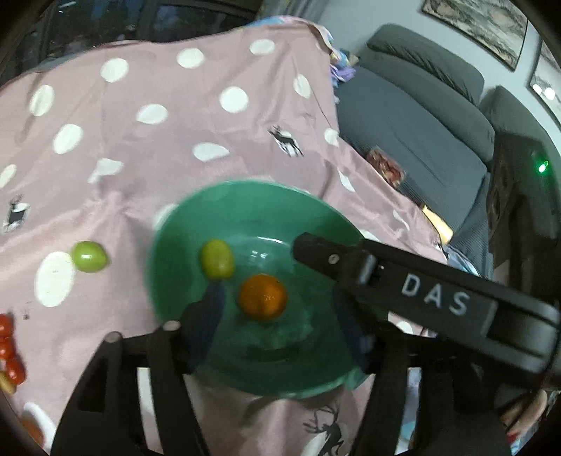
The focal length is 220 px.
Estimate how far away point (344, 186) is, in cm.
45.8
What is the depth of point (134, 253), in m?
0.168
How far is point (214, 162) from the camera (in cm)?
33.6
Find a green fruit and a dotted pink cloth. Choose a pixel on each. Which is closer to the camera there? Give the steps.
Green fruit: at (216, 259), depth ≈ 19.9 cm
Dotted pink cloth: at (157, 140), depth ≈ 32.6 cm
Depths: 19.9 < 32.6
Answer: green fruit
